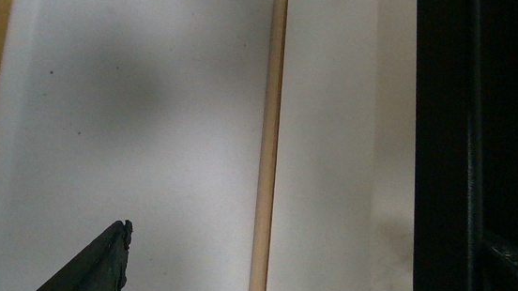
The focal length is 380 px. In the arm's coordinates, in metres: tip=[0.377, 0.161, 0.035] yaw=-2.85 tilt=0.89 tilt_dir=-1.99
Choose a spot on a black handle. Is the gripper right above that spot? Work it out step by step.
Black handle: pixel (470, 136)
Where the gripper would land: (94, 198)
Offset right in the picture ~ 0.019 m
Offset up in the picture ~ 0.021 m
Picture right, in the arm's axes = (cos(yaw), sin(yaw)) = (cos(-2.85), sin(-2.85)) = (-0.958, -0.287)
Picture up, in the arm's axes = (-sin(yaw), cos(yaw)) = (0.287, -0.958)
Move = offset right * picture right + offset up * picture up = 0.019 * (-0.958, -0.287) + 0.021 * (0.287, -0.958) = (-0.012, -0.026) m
Target = tip + move = (0.377, 0.161) + (-0.012, -0.026) = (0.365, 0.135) m
Length of the move = sqrt((-0.012)**2 + (-0.026)**2) = 0.029 m
Lined up (within 0.02 m)? 0.029 >= 0.02, so no
